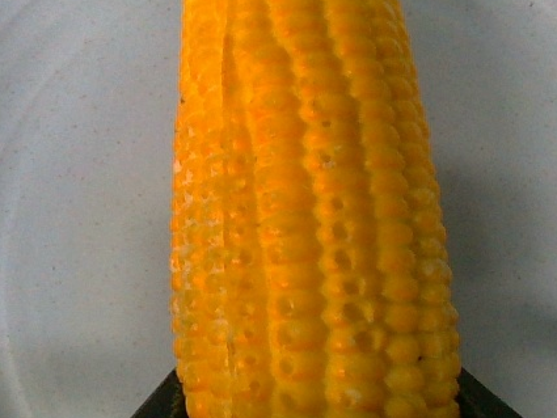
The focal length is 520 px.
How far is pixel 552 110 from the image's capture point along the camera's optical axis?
0.130 m

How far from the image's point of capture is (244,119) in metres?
0.081

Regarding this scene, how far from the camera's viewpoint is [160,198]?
0.409 ft

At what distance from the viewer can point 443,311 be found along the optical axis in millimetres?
78

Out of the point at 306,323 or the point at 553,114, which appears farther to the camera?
the point at 553,114

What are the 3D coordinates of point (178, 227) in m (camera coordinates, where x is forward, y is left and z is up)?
(0.085, 0.016, -0.003)

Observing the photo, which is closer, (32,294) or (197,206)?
(197,206)

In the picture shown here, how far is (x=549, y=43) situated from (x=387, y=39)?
0.067 meters

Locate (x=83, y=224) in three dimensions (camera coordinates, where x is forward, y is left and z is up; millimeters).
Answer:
(123, 46, -4)

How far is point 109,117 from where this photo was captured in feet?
0.423

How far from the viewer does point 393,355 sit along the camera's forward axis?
72mm

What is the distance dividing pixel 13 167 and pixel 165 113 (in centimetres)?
3.8

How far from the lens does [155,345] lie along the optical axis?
0.381 feet

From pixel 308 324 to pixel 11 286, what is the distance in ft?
0.269

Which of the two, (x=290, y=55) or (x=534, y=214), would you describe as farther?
(x=534, y=214)

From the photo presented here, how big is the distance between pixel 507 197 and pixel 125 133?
0.307ft

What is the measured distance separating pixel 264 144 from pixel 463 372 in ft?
0.169

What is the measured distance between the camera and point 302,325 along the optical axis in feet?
0.232

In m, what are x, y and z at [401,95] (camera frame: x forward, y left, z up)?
(0.087, -0.020, 0.018)

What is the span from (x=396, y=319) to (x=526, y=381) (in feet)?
0.205

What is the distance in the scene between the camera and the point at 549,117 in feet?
0.427
